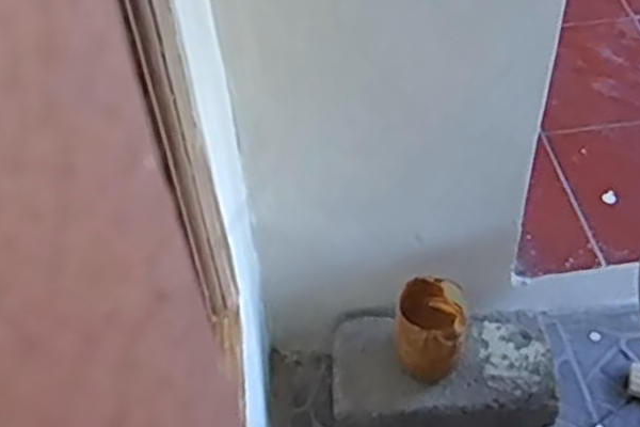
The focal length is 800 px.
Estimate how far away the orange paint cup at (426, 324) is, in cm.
72.7
